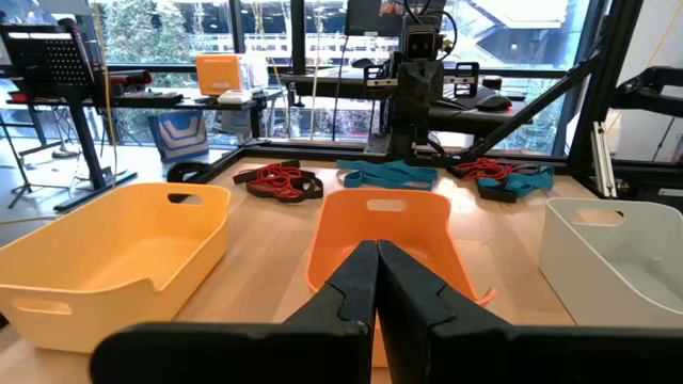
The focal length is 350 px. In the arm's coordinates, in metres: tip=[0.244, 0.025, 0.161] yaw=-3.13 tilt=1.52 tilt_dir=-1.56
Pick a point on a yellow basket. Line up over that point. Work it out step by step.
Yellow basket: at (105, 272)
Going straight down, the gripper lands: below the picture
Error right in the picture ~ -0.274 m
Error up in the picture ~ 0.222 m
Picture right, in the arm's axes = (cos(yaw), sin(yaw)) = (cos(-3.13), sin(-3.13)) = (-1.000, -0.012)
Picture up, in the arm's axes = (-sin(yaw), cos(yaw)) = (0.012, -1.000)
Move = error right * picture right + error up * picture up = -0.274 * (-1.000, -0.012) + 0.222 * (0.012, -1.000) = (0.277, -0.219) m
Goal = tip + move = (0.244, 0.025) + (0.277, -0.219) = (0.521, -0.194) m
Length of the move = sqrt(0.277**2 + (-0.219)**2) = 0.353 m
Lined up before moving (within 0.02 m)? 0.353 >= 0.02, so no
